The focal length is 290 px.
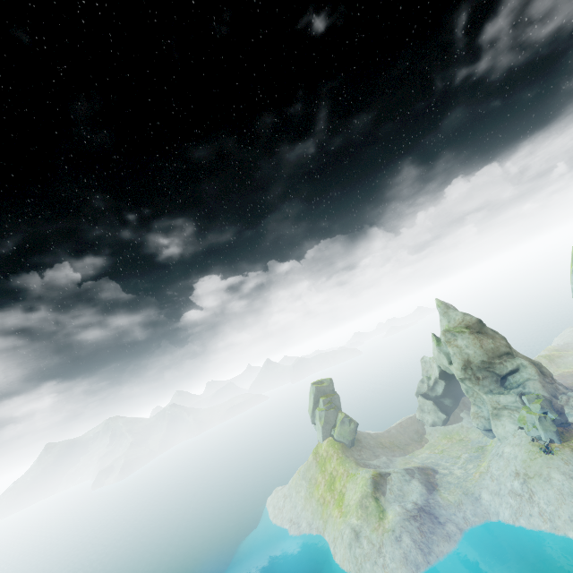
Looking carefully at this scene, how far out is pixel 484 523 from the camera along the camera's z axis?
45.7 metres

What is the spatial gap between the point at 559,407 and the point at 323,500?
49.9 m

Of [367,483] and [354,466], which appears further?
[354,466]

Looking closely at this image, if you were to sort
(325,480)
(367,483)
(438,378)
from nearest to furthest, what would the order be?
1. (367,483)
2. (325,480)
3. (438,378)

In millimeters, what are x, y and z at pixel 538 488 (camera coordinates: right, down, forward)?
(37937, 30390, 43125)

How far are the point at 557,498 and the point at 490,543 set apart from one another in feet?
39.1

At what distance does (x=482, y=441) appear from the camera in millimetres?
62188

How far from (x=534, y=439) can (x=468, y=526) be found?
59.2ft

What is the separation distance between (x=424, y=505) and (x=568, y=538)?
61.2 ft

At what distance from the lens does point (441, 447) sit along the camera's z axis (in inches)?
2655

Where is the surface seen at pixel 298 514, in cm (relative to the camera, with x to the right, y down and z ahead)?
(288, 5423, 6819)

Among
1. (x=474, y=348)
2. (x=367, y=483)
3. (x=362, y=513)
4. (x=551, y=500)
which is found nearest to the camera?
(x=551, y=500)

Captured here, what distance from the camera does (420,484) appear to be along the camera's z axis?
177ft

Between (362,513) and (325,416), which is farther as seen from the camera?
(325,416)

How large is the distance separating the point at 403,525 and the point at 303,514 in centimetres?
2824

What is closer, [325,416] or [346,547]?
[346,547]

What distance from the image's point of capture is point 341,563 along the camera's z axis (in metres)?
49.7

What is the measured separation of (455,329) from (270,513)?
6689 cm

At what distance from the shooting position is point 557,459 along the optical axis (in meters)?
44.0

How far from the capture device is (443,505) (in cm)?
5003

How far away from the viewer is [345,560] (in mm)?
49250

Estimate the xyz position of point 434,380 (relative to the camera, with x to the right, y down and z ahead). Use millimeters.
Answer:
(39953, 25227, 77250)

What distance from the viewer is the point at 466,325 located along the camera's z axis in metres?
63.5
